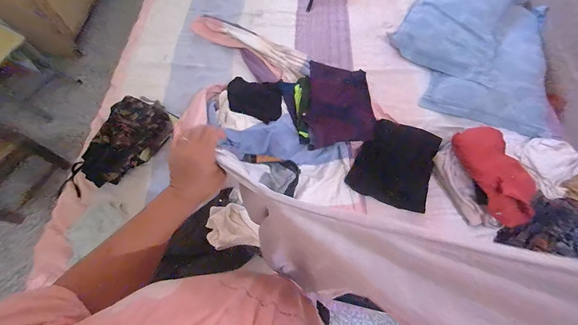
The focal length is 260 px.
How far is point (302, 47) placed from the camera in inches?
45.69

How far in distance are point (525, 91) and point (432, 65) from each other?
0.325 meters

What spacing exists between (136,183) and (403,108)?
3.442 feet

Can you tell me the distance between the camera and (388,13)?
4.018 ft

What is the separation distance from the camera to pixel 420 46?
42.26 inches

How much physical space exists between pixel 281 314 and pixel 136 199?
0.847 m

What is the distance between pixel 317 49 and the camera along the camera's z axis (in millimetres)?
1142

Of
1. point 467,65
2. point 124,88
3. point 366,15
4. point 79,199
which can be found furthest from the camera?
point 366,15

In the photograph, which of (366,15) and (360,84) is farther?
(366,15)

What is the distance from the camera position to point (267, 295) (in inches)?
12.67

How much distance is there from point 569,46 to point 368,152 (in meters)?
1.002

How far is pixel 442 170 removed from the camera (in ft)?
3.013

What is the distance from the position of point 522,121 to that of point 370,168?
56.8 centimetres

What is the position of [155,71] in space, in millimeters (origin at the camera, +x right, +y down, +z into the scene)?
(-607, -414, 1183)

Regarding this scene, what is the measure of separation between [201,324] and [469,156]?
95.8cm

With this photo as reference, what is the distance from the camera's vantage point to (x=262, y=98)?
3.057ft

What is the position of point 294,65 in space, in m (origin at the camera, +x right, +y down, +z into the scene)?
(0.022, -0.405, 1.093)

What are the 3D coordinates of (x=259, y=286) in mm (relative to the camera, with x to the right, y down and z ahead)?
(-40, 164, 345)

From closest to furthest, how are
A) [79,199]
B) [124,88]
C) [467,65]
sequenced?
[79,199], [467,65], [124,88]

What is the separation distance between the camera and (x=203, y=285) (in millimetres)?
284

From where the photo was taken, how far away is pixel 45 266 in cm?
79.8

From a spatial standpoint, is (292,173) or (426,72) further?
(426,72)
